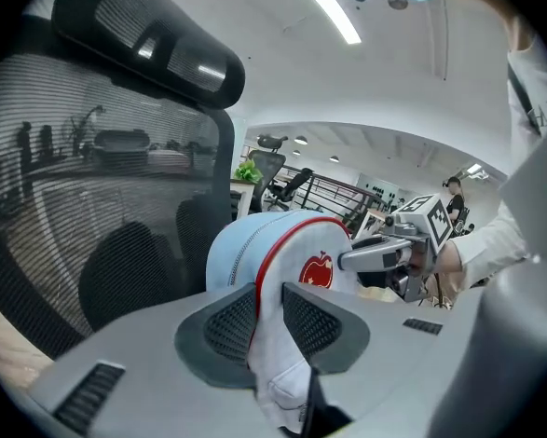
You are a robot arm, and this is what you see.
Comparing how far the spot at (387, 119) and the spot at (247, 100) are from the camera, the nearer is the spot at (387, 119).
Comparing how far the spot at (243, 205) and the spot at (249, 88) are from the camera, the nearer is the spot at (243, 205).
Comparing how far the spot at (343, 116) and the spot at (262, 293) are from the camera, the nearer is the spot at (262, 293).
